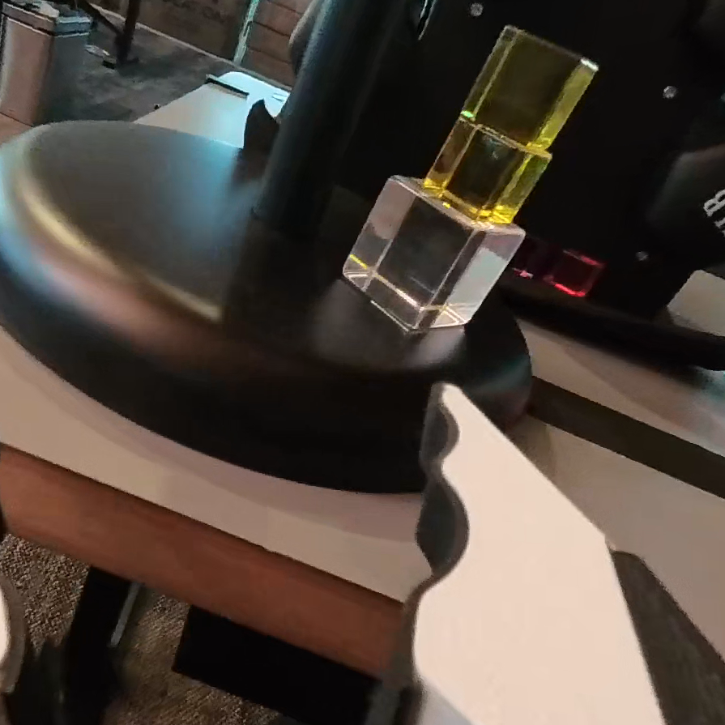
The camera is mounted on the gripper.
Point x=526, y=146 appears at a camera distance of 230 mm.
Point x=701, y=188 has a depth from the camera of 462 mm.
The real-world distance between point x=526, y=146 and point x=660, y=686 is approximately 184 mm.
